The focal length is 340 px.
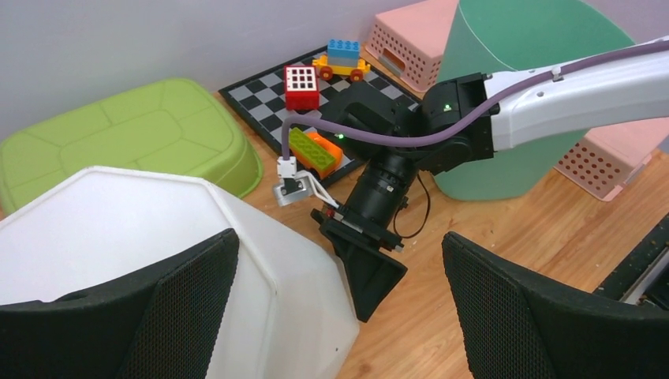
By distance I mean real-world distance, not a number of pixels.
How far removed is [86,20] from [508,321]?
2.137ft

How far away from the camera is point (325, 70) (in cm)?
70.1

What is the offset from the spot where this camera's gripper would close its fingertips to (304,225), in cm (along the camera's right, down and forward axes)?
(-5.5, 3.2, 38.3)

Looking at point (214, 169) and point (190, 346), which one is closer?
point (190, 346)

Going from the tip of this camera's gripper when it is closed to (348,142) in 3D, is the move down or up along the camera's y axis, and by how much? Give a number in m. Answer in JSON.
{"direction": "up", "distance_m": 0.071}

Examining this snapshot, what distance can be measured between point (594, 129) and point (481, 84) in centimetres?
39.8

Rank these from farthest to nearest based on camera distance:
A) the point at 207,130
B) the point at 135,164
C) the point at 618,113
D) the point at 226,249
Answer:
the point at 207,130 > the point at 135,164 > the point at 618,113 > the point at 226,249

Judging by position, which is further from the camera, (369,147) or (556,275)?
(556,275)

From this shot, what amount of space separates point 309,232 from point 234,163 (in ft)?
0.507

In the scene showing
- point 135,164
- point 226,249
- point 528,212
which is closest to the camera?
point 226,249

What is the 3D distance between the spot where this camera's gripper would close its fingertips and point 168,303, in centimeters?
7.5

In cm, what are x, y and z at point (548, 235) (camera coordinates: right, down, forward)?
(34.2, 7.0, 55.4)

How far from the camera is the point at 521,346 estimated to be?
0.084m

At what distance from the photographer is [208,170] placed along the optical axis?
49.1 centimetres

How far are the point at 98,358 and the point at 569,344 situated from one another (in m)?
0.092

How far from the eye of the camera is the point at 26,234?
180 millimetres

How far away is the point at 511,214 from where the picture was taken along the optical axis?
57.4 cm

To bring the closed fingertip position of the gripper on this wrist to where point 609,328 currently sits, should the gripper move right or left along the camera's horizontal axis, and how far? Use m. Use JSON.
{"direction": "right", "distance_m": 0.046}

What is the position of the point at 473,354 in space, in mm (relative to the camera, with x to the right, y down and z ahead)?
(45, 54, 114)

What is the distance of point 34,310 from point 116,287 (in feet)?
0.103

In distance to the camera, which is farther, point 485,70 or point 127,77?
point 127,77

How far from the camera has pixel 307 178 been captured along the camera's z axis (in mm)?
369

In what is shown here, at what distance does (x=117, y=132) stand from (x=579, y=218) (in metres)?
0.763

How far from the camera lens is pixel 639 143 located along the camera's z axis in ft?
1.883

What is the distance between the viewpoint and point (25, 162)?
0.465 metres

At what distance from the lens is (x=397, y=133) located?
0.344 m

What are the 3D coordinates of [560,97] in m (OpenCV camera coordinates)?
(0.188, -0.082, 0.288)
